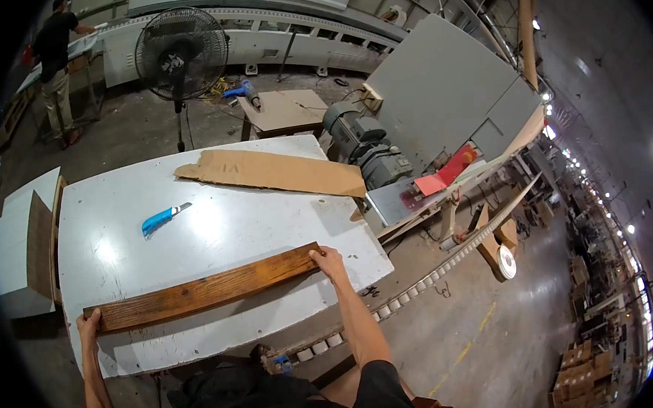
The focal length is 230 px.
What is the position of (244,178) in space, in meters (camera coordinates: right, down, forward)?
(-0.284, -0.089, 0.767)

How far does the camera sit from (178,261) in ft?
1.825

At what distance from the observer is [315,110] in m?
1.422

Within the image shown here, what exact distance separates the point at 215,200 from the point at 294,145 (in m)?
0.421

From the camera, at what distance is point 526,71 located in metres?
1.361

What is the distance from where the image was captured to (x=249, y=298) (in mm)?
581

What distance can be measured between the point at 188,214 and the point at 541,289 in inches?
195.34

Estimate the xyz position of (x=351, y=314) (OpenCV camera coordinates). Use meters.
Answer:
(0.052, 0.237, 0.455)

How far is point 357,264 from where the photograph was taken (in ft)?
2.524

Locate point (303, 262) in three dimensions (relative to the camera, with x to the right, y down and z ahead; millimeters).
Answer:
(-66, 167, 645)

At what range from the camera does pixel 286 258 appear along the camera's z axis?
2.063 feet

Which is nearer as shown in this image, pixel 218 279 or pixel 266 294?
pixel 218 279

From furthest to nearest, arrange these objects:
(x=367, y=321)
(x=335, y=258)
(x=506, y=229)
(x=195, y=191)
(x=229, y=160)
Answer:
(x=506, y=229)
(x=229, y=160)
(x=195, y=191)
(x=335, y=258)
(x=367, y=321)

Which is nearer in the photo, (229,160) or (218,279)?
(218,279)

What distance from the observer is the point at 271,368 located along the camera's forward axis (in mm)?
418

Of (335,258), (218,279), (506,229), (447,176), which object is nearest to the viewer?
(218,279)

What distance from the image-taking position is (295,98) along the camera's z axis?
143.1 centimetres

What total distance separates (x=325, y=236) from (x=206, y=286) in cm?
42.2

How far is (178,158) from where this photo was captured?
733 mm

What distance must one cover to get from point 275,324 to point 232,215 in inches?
14.08

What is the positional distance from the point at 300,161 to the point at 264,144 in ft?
0.567

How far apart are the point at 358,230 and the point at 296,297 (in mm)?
346

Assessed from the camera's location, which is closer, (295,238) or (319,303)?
(319,303)
